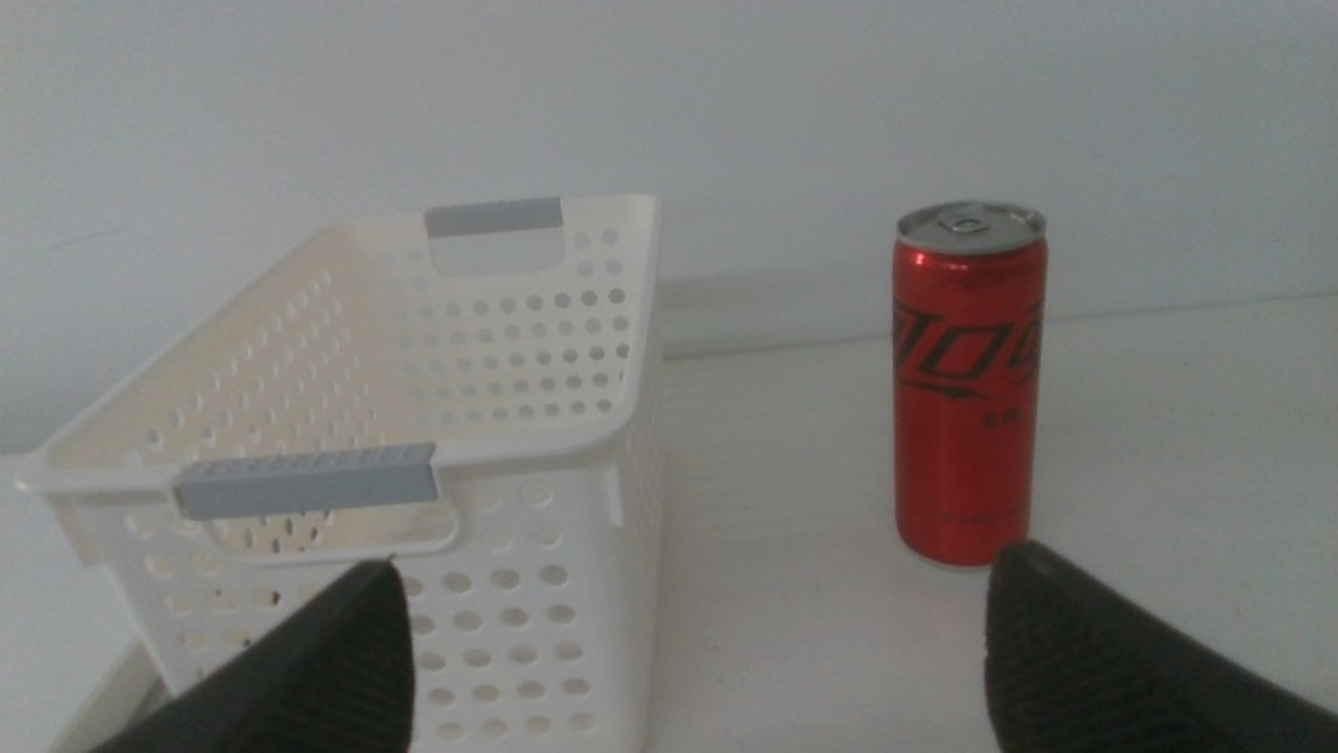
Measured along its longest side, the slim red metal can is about 15cm.
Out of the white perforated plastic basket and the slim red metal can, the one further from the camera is the white perforated plastic basket.
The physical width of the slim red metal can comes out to 5cm.
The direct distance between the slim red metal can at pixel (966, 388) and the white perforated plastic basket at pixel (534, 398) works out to 26cm.
